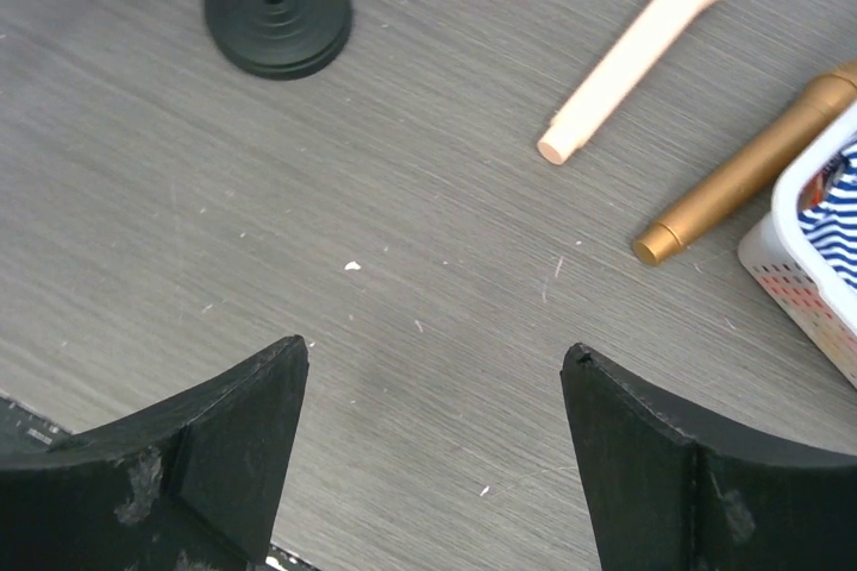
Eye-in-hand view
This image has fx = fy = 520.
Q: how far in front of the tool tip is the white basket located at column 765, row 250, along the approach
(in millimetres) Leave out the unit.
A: 161
